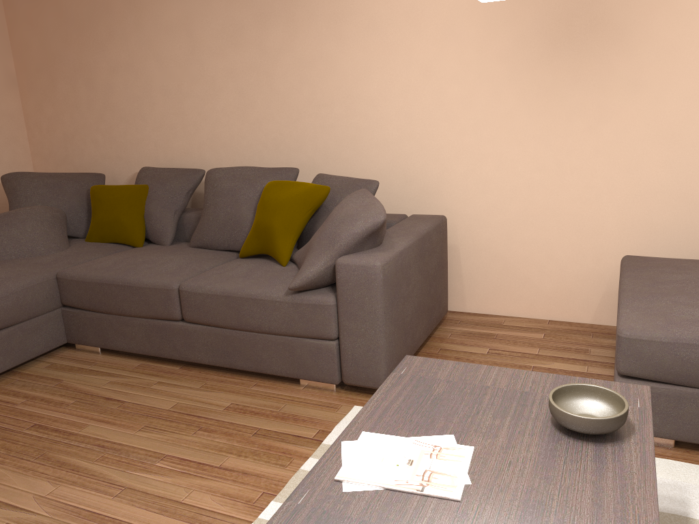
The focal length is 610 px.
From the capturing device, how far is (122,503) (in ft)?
8.06

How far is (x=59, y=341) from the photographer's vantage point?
4.02m

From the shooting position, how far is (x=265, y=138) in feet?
15.5

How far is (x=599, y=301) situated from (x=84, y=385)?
10.7 ft

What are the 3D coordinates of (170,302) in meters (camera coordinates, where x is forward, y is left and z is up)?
(3.59, 1.06, -0.24)

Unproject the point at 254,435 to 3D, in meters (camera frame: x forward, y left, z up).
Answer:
(2.91, 0.46, -0.83)

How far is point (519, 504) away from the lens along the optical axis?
147cm

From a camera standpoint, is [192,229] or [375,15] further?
[192,229]

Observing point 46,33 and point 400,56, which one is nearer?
point 400,56

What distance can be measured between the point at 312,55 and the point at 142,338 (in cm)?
230

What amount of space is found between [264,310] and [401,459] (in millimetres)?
1776

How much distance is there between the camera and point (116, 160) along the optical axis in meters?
5.38

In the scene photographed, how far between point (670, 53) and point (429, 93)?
1449 mm

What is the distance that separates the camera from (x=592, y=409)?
1.85 metres

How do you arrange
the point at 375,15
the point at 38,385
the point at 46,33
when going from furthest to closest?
1. the point at 46,33
2. the point at 375,15
3. the point at 38,385

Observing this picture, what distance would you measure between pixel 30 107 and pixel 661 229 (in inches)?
213

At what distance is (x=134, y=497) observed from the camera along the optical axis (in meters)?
2.49

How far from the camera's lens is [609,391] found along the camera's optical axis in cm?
184

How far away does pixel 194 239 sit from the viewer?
14.3 feet

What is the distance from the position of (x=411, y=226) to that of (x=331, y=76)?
1.37 m

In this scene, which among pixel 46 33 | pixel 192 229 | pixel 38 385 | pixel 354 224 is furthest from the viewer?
pixel 46 33

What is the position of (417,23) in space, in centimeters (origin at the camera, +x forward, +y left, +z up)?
(402, -45, 158)

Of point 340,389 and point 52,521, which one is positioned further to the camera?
point 340,389
